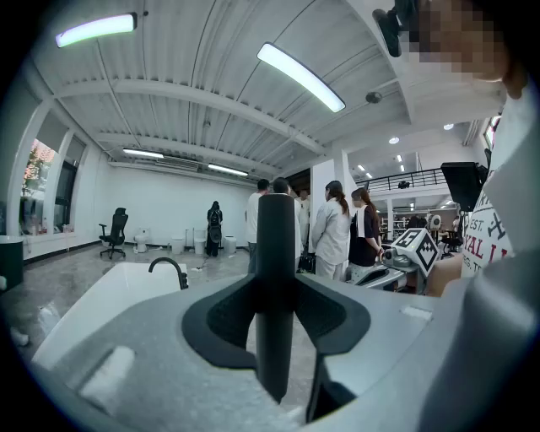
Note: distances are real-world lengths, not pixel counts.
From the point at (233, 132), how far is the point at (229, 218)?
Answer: They're about 2.98 m apart.
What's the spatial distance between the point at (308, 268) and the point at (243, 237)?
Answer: It's about 2.91 m.
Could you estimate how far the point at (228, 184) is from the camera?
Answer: Somewhere near 4.54 m.
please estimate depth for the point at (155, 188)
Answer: It's roughly 3.16 m from the lens.
